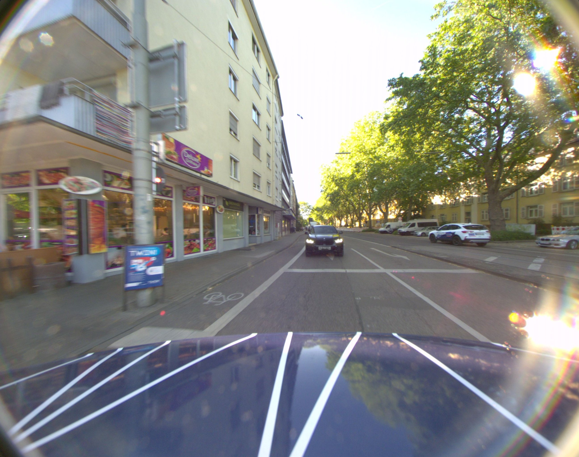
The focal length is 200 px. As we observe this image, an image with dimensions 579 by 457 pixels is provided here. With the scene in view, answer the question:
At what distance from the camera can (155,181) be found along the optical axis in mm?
4193

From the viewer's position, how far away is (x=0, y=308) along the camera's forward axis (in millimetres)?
4090

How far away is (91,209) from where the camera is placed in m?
5.18

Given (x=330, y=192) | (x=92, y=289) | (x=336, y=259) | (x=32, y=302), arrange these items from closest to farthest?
(x=32, y=302) → (x=92, y=289) → (x=336, y=259) → (x=330, y=192)

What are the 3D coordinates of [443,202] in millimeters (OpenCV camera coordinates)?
(33060, -6194, 43859)

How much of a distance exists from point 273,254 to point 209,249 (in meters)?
3.53

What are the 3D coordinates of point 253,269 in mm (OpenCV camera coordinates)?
(-1529, 1571, 8328)

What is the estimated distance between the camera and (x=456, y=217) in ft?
131

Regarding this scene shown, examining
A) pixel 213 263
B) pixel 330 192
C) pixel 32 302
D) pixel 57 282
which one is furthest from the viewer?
pixel 330 192

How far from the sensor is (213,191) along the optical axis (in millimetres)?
9138

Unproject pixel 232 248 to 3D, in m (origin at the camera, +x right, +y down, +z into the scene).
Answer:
(-3.68, 1.13, 12.91)

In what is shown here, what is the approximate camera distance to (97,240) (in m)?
5.32

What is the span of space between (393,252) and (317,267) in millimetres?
7079

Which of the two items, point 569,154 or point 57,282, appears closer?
point 57,282

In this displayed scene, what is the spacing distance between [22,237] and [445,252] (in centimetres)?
1961

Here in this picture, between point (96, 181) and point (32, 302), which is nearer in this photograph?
point (32, 302)

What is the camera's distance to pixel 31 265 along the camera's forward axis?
4667mm

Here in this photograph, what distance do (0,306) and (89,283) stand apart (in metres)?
1.34

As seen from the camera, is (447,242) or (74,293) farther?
(447,242)

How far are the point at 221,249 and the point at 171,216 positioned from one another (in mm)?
3750

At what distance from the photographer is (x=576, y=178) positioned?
22.2 meters

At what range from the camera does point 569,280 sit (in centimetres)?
608

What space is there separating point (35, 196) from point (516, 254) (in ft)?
69.1
